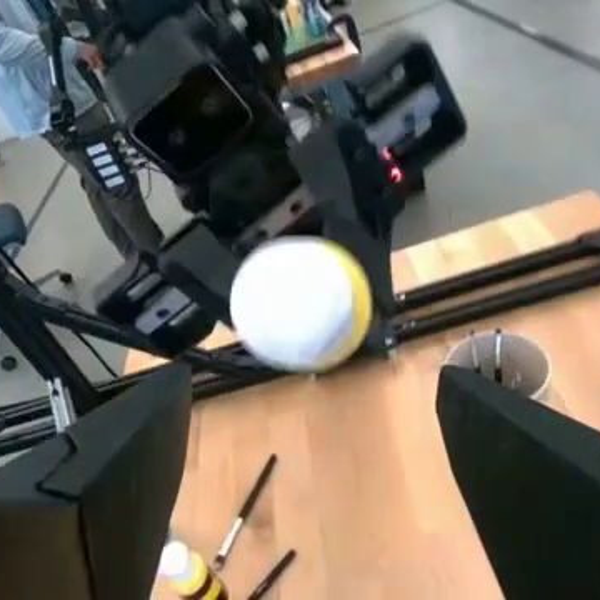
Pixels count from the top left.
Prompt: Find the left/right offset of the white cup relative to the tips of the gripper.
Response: Right: 214 mm.

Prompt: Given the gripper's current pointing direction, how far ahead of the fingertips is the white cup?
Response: Around 329 mm.

